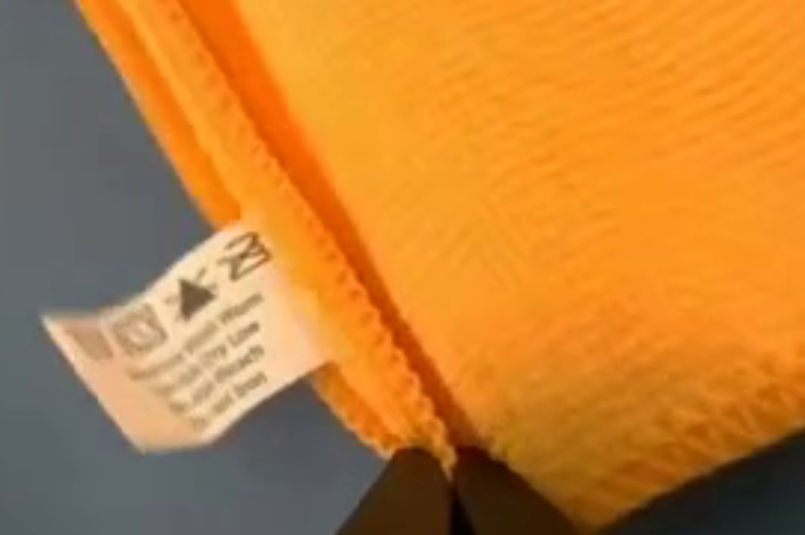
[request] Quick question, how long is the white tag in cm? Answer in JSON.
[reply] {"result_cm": 3}
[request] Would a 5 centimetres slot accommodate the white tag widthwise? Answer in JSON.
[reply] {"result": true}
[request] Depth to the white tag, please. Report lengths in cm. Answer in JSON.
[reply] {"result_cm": 12}
